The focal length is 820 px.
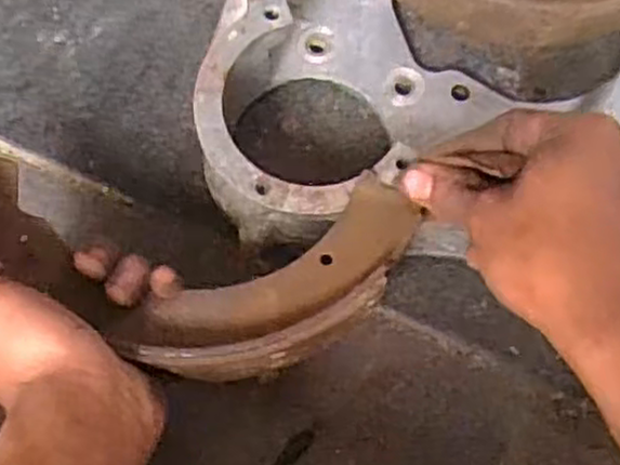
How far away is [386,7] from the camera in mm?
508

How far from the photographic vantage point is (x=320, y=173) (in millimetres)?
477

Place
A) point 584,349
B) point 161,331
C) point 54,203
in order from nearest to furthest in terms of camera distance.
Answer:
1. point 584,349
2. point 161,331
3. point 54,203

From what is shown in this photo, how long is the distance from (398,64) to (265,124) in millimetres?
89

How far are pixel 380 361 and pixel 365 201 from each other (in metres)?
0.102

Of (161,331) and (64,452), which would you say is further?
(161,331)

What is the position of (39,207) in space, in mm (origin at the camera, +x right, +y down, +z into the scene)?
(-157, -15, 471)

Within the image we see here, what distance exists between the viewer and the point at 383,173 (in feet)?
1.345

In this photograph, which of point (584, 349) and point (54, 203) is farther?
point (54, 203)

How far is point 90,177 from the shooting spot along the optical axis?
47.9 cm

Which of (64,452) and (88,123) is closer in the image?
(64,452)

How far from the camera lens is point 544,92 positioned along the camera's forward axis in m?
0.502

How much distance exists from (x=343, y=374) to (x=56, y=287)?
0.536 feet

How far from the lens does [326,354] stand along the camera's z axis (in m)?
0.455

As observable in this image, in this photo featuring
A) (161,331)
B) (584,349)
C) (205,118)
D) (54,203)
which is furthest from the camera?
(54,203)

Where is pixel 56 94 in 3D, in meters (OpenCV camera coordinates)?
(-0.154, -0.084, 0.494)

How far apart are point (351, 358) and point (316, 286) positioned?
8.2 cm

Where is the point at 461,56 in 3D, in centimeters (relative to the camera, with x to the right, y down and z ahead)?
(9.4, -10.9, 51.1)

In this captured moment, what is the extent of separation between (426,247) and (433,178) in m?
0.067

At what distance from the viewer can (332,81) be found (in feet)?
1.640

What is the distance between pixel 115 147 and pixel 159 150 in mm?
27

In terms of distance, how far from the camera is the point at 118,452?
312 millimetres

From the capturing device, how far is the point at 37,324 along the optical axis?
32.5 centimetres
